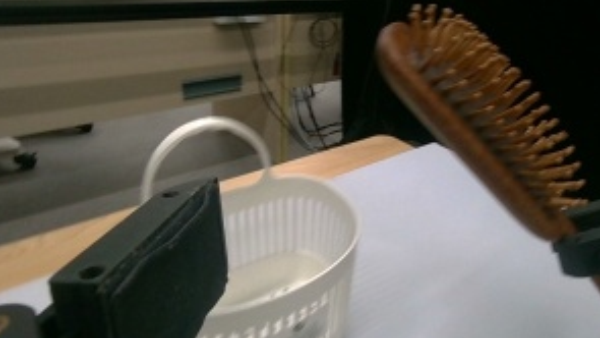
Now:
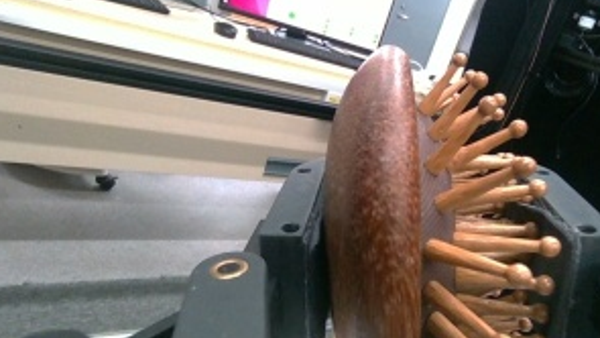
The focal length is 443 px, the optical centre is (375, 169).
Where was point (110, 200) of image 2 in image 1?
[39, 176]
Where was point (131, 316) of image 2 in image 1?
hidden
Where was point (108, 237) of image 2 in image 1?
[53, 206]
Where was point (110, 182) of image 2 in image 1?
[31, 159]
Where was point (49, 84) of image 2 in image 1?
out of view
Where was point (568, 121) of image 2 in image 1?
out of view
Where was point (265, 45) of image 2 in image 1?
out of view
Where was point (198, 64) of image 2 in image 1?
out of view
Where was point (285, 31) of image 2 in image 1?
out of view
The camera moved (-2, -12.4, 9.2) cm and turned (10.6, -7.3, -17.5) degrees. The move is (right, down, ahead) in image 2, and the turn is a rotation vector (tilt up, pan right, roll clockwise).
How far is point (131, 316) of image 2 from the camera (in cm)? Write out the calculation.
Same point in image 1: hidden, so can't triangulate
Depth by eye ≈ 120.2 cm
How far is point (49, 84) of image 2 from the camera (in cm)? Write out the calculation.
Same point in image 1: out of view, so can't triangulate
Depth by eye ≈ 106.8 cm
